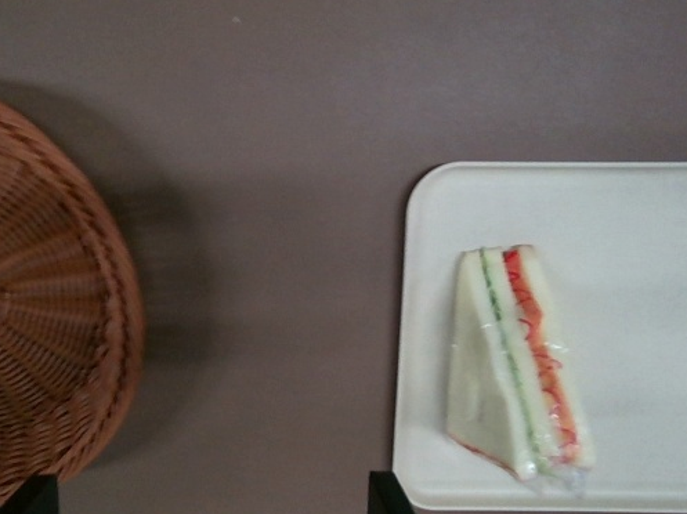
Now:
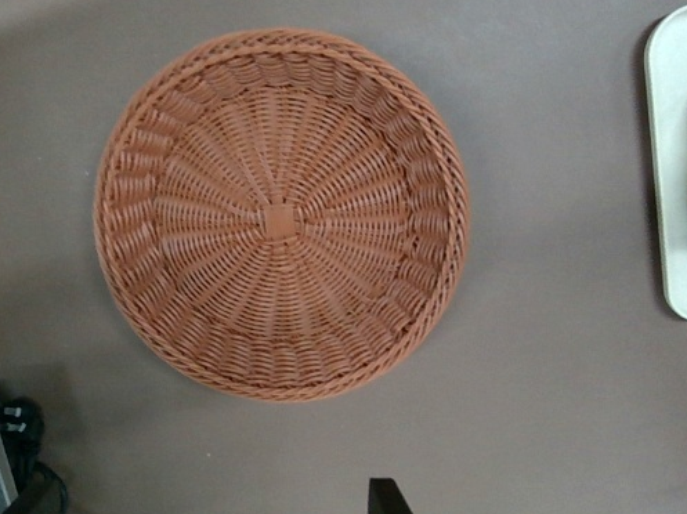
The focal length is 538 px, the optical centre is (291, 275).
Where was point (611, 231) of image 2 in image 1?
[346, 388]
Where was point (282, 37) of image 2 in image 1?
out of view
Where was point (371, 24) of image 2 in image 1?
[91, 85]
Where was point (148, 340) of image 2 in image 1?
out of view
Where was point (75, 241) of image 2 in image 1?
out of view
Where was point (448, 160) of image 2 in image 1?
[119, 284]
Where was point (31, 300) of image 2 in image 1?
out of view
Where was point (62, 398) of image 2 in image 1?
out of view
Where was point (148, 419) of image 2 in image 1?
out of view
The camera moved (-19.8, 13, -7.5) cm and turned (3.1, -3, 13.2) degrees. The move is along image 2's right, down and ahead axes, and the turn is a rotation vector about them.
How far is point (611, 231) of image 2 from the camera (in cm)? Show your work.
Match in image 1: (346, 388)
Lens distortion: small
Corrected for the turn = (346, 388) rotated by (-3.1, 3, -13.2) degrees = (404, 400)
Parallax in x = 404 − 611 = -207 px
Pixels from centre = 404 − 291 = 113 px
Depth = (focal length × move right − pixels from centre × move ahead) / parallax = (538 × (-19.8) − 113 × (-7.5)) / (-207) = (-10652.4 − (-847.5)) / (-207) = -9804.9 / (-207) = 47.4 cm
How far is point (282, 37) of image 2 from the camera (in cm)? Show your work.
Match in image 1: out of view, so can't triangulate
Depth ≈ 38.2 cm
